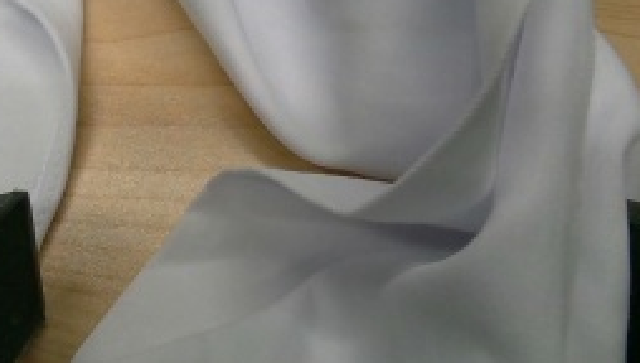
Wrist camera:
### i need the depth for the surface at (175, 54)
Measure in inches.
About 4.7 inches from the camera.

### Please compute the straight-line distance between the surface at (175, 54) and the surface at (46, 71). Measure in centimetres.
Around 2.7 centimetres, point to point.

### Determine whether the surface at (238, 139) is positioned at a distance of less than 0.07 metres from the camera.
no

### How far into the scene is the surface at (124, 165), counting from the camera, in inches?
It's 4.1 inches away.

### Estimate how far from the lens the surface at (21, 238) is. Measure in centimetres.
Around 7.1 centimetres.

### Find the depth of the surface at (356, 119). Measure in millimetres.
About 93 millimetres.

